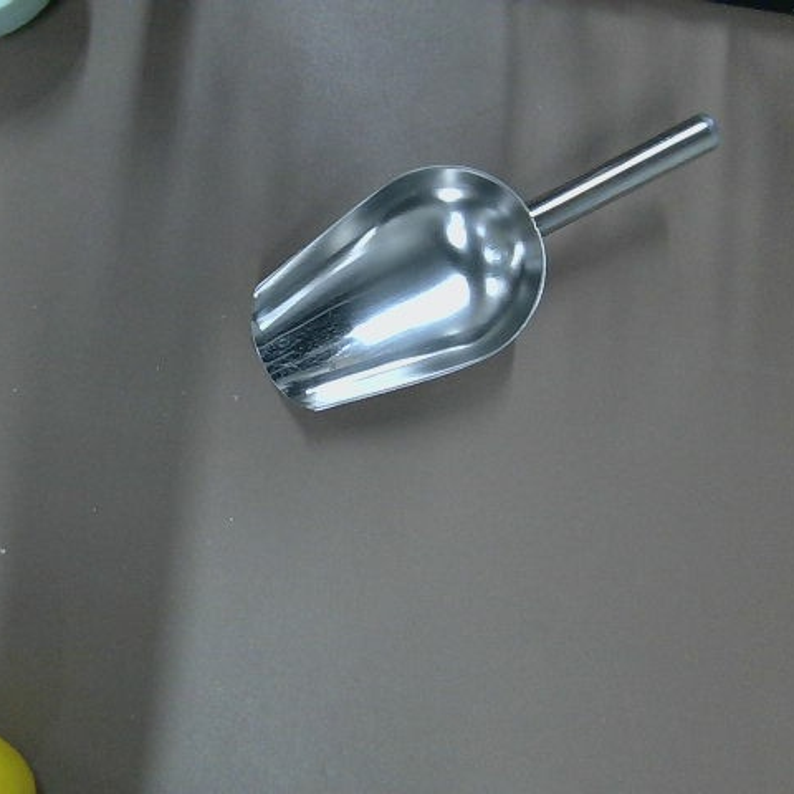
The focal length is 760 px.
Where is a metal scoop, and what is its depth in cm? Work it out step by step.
Position in the image: (424, 282)
Opposite edges: (437, 167), (534, 311)
Size in pixels = sqrt((534 - 437)**2 + (311 - 167)**2) = 174 px
Physical size ~ 8.4 cm
Depth = focal length * physical size / size in pixels = 760 * 8.4 / 174 = 36.7 cm
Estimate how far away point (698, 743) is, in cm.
39.6
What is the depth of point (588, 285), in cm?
40.8
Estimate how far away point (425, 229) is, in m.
0.378
